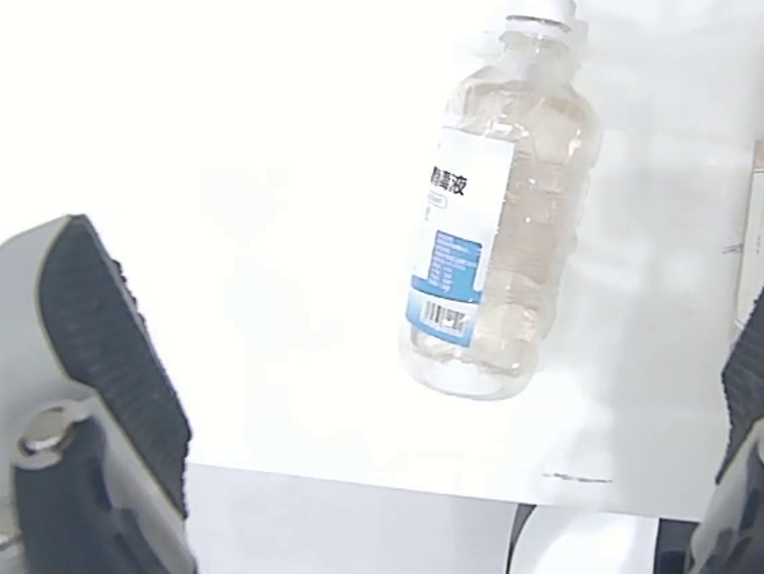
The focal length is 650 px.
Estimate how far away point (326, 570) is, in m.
1.072
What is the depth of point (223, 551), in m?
1.100
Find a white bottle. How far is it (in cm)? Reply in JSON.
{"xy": [519, 140], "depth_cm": 27.7}
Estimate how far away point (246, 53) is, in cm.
34.7
